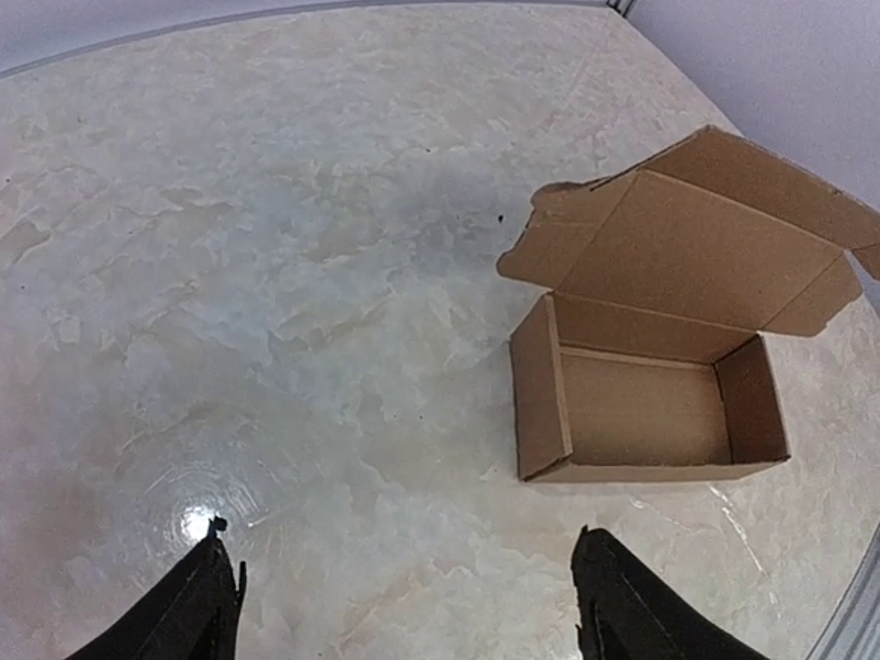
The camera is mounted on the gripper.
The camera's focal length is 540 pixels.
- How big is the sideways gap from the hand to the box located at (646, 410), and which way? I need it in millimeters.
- right: 163 mm
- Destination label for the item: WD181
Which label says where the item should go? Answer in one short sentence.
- The item should go to WD181.
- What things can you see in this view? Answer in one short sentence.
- There is an open, empty cardboard box on a pale marbled surface, with two dark gripper fingers at the bottom edge.
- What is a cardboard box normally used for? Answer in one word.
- Storage
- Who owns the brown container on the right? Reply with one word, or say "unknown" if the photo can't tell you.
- Unknown
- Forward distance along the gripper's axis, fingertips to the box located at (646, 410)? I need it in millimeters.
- 192 mm
